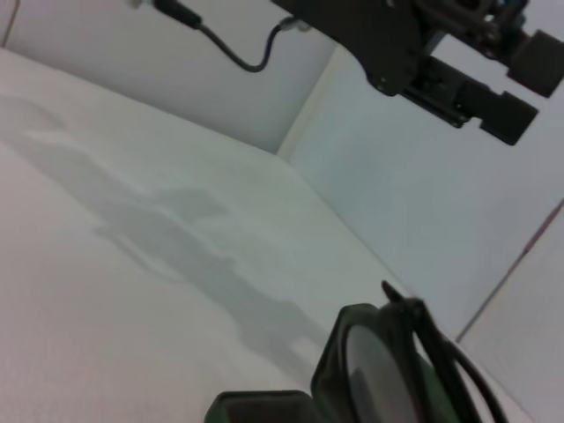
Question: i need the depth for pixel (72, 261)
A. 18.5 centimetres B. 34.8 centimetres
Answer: B. 34.8 centimetres

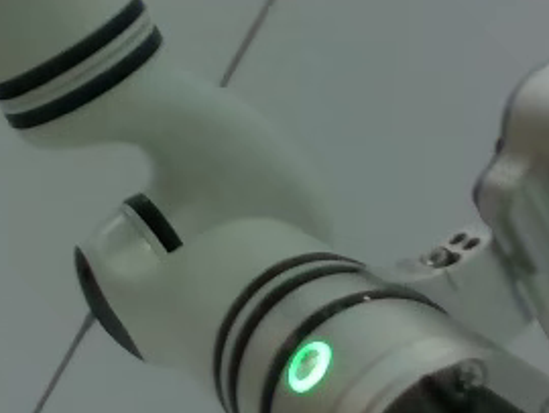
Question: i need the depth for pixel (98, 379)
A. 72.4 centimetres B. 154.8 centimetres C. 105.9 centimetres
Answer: A. 72.4 centimetres

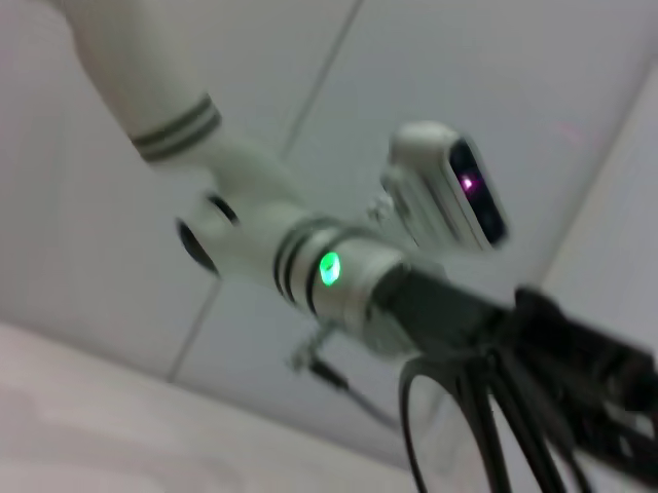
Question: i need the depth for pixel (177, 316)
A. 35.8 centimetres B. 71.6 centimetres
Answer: B. 71.6 centimetres

